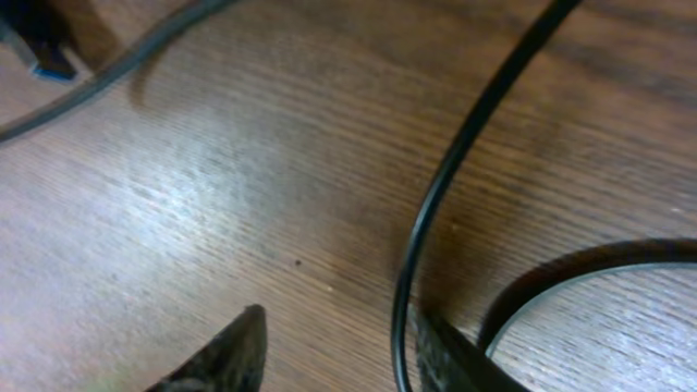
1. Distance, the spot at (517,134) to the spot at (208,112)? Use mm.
Roughly 83 millimeters.
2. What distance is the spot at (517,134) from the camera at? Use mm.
I'd say 78 millimeters.
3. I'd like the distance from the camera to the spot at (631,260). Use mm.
It's 77 millimeters away.
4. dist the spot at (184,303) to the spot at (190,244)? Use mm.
Close to 26 millimeters.
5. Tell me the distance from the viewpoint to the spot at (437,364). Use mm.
Around 75 millimeters.
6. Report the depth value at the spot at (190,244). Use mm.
About 122 millimeters from the camera.
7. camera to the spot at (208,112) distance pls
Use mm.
Its depth is about 104 millimeters.
